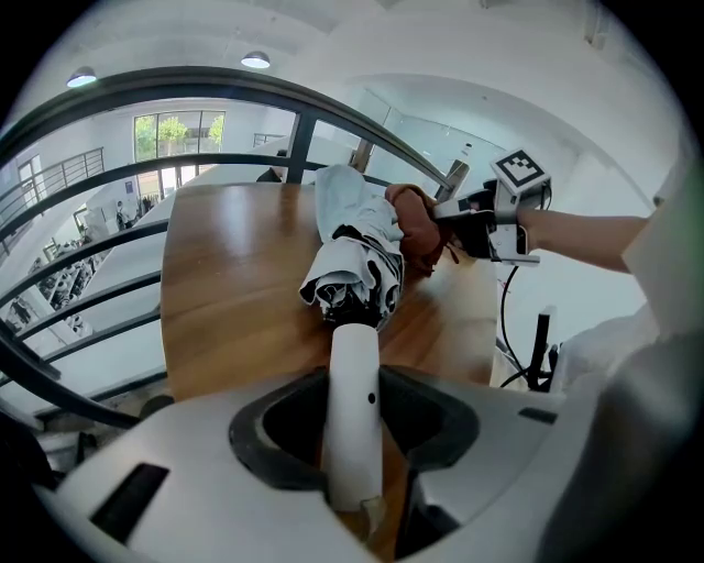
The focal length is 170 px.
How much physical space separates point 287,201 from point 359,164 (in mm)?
2317

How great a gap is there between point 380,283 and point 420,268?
7.33 inches

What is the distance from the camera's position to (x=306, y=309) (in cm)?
14.5

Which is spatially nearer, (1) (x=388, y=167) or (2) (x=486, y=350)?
(2) (x=486, y=350)

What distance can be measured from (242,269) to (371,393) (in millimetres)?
160

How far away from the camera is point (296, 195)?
368 millimetres

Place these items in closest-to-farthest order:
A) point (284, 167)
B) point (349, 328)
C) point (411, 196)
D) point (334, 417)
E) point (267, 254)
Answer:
point (334, 417), point (349, 328), point (267, 254), point (411, 196), point (284, 167)

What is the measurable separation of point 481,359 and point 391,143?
872mm

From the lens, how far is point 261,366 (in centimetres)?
9.8

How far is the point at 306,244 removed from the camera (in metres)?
0.221

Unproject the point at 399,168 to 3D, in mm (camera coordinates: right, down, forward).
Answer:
(1073, -2658, 3224)

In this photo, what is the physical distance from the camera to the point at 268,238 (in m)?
0.206

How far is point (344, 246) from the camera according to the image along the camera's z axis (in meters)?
0.125

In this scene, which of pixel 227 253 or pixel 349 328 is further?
pixel 227 253

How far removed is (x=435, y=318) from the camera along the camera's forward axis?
0.197m

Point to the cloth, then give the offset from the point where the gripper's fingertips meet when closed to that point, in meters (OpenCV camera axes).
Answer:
[418, 230], offset (0.094, -0.139, 0.128)

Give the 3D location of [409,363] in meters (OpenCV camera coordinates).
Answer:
(0.052, 0.070, 0.138)

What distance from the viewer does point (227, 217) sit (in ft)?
0.695

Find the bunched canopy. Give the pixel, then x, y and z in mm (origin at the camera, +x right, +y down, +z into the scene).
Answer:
(354,258), at (2, -20, 121)
